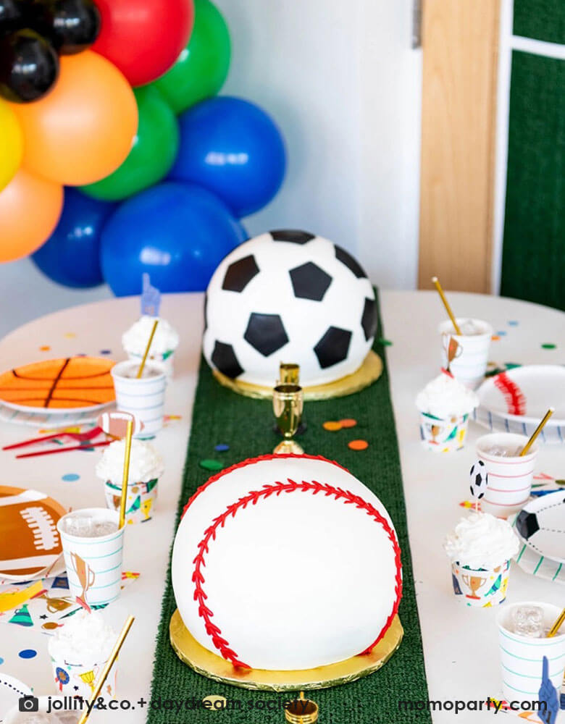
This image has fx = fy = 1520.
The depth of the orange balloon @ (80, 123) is 246 cm.
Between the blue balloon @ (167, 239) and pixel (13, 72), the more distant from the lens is the blue balloon @ (167, 239).
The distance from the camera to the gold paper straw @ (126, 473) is 176 cm.
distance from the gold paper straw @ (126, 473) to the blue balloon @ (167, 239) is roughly 114 cm
